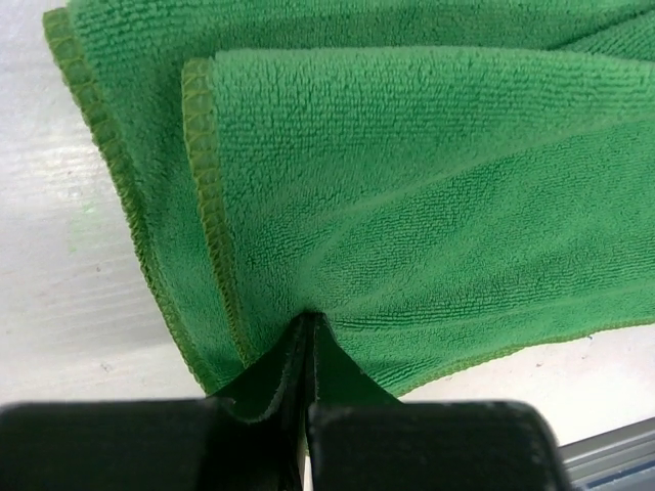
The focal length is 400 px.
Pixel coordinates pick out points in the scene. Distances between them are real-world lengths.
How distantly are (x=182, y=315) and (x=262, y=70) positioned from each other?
78 mm

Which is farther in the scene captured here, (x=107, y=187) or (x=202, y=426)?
(x=107, y=187)

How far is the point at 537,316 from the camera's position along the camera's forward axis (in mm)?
173

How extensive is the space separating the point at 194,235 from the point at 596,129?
0.414 feet

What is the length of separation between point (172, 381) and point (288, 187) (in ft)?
0.335

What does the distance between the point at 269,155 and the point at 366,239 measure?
1.74 inches

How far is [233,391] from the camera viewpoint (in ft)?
0.255

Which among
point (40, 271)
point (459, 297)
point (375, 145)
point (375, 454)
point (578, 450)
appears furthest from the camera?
point (578, 450)

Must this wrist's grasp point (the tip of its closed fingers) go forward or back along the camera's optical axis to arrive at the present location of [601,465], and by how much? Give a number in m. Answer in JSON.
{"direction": "forward", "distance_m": 0.190}

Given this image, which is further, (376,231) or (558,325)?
(558,325)

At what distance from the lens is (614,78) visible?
103 mm

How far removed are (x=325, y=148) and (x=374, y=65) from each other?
2.1 centimetres

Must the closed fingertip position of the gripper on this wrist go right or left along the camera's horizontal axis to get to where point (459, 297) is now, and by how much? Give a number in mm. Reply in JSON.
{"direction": "right", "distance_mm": 55}

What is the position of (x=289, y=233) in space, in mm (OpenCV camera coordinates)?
(-12, -4, 111)

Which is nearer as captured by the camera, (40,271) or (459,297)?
(40,271)

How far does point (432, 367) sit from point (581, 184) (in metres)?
0.092

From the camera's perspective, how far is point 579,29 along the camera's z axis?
0.377ft

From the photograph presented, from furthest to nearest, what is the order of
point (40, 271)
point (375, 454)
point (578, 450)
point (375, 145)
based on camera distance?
point (578, 450) → point (40, 271) → point (375, 145) → point (375, 454)

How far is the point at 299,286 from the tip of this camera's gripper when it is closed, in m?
0.026

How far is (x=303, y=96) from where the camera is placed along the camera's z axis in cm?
8.7

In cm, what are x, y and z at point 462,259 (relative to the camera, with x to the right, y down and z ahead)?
(4.5, 0.4, 14.1)

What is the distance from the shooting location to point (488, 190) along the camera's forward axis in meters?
0.126

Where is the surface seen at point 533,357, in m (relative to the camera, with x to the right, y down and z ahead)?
(0.108, 0.059, 0.215)

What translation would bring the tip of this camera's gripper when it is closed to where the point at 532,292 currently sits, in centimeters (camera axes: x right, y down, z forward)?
(8.9, -0.7, 1.4)

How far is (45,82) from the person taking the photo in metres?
0.092

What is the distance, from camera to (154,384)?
154 millimetres

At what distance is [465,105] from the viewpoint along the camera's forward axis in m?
0.096
